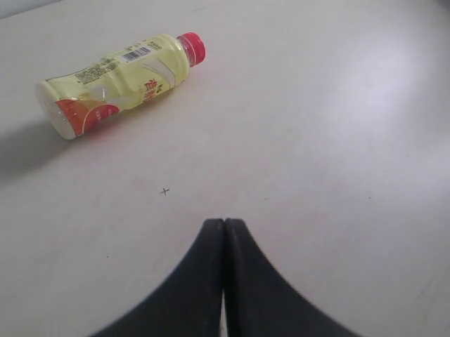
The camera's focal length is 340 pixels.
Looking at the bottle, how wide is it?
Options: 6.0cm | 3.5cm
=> 6.0cm
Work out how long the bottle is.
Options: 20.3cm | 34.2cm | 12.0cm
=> 20.3cm
